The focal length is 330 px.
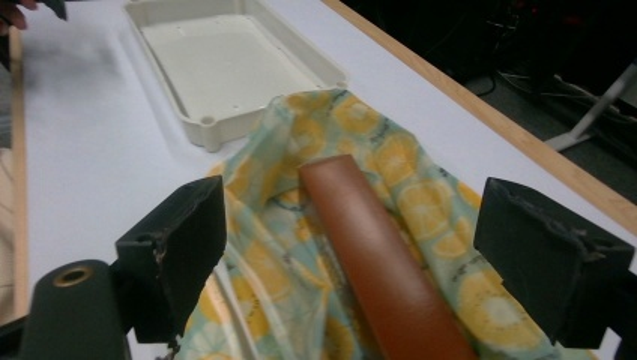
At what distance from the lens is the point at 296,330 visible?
8.36 inches

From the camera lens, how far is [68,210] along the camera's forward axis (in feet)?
0.923

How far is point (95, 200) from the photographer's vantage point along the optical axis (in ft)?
0.955

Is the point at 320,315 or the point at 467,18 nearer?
the point at 320,315

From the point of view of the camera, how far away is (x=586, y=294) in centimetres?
6.2

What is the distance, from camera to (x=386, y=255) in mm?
218

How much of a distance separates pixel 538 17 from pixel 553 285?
78.50 inches

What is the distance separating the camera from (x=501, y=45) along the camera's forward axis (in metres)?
1.665

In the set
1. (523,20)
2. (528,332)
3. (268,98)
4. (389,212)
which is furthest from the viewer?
(523,20)

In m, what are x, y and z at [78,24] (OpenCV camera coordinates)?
(-0.365, -0.237, 0.495)

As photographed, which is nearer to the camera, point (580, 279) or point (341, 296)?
point (580, 279)

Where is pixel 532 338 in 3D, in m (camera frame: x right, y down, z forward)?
(0.114, 0.084, 0.171)

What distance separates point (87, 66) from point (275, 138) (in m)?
0.339

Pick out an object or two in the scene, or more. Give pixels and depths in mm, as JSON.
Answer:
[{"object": "brown roll", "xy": [376, 248], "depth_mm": 221}, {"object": "lemon-print cloth bag", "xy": [301, 225], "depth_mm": 294}]

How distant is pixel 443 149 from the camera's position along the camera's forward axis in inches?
15.35

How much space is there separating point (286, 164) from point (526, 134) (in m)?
0.363

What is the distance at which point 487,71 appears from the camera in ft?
5.796

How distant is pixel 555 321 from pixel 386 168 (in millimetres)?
227
